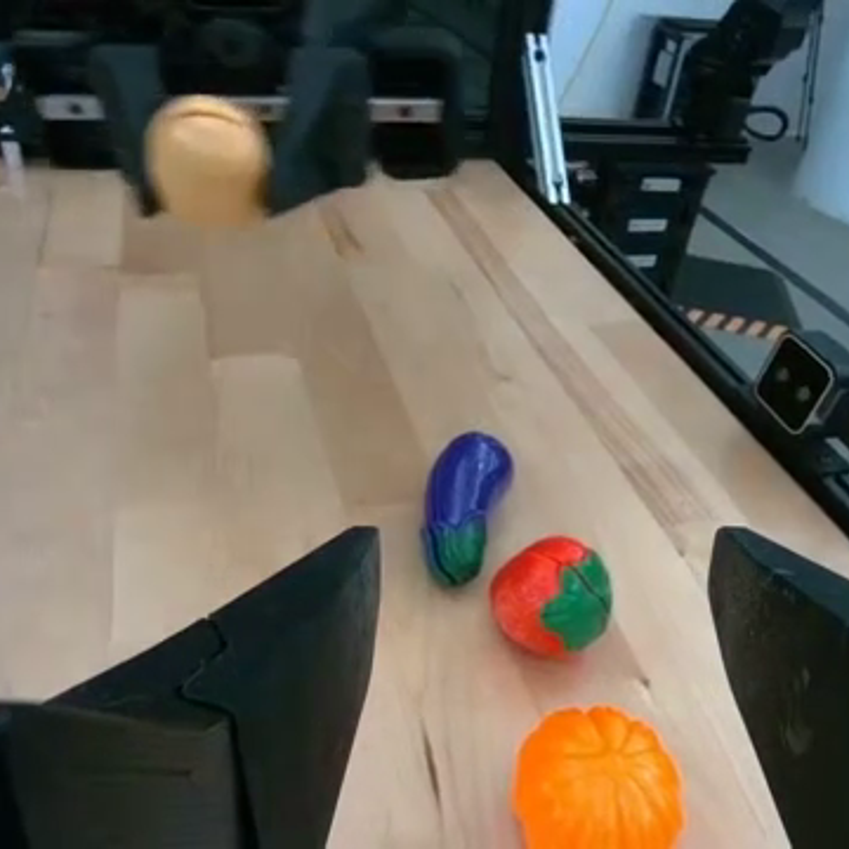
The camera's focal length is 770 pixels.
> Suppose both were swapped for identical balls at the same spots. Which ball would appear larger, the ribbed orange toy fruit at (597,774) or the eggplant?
The ribbed orange toy fruit
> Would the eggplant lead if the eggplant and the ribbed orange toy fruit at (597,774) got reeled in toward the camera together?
No
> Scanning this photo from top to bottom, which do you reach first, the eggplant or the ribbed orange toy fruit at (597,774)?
The eggplant
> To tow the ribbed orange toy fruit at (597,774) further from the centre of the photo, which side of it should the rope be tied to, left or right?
Right
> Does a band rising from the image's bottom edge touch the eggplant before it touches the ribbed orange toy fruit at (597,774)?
No
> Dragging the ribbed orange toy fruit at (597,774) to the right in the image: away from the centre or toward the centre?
Away from the centre
